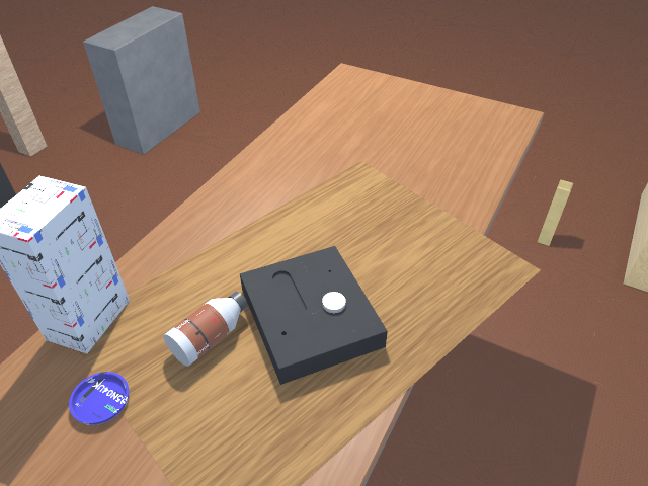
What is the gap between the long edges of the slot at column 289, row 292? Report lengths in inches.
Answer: approx. 1.1 inches
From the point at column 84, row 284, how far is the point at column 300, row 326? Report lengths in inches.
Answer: approx. 11.8 inches
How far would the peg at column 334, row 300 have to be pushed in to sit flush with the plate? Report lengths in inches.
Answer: approx. 0.3 inches
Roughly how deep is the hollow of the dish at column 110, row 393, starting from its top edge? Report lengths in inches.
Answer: approx. 0.3 inches
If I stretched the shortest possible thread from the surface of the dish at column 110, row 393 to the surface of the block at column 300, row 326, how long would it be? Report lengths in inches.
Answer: approx. 7.5 inches
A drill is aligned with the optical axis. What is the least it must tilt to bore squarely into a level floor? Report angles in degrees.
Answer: approx. 46 degrees
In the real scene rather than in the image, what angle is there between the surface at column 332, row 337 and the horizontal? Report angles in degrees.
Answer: approx. 0 degrees
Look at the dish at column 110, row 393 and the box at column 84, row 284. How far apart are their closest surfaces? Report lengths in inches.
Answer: approx. 1.9 inches
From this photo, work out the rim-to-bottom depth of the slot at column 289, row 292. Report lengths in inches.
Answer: approx. 0.2 inches
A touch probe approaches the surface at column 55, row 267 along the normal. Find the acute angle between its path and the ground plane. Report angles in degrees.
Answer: approx. 0 degrees
